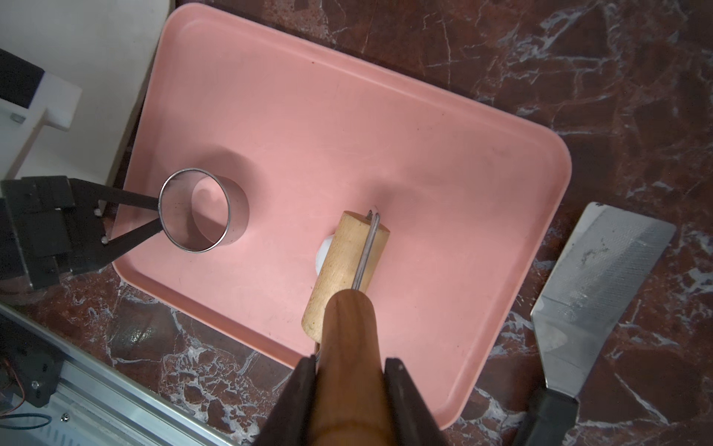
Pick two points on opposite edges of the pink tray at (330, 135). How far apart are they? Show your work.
True size ≈ 38.1 cm
Edges: (137, 134), (518, 287)
Apparent size = √((518 - 137)² + (287 - 134)²) = 411 px
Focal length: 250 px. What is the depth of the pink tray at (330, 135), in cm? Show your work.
Distance from the camera = focal length × true size / apparent size = 250 × 38.1 / 411 = 23.2 cm
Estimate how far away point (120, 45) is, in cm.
25.5
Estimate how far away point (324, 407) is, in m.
0.062
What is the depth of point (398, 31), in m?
0.220
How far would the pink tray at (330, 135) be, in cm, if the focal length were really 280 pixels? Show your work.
Distance from the camera = focal length × true size / apparent size = 280 × 38.1 / 411 = 26.0 cm
